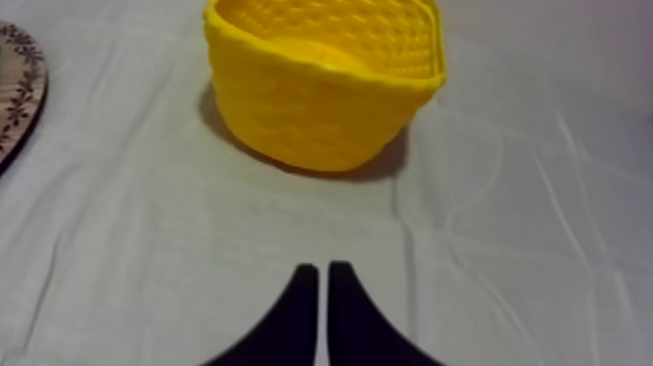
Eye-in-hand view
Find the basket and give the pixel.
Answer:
(327,67)
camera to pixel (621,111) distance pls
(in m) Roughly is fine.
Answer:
0.65
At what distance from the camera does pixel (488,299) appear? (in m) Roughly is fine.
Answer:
0.32
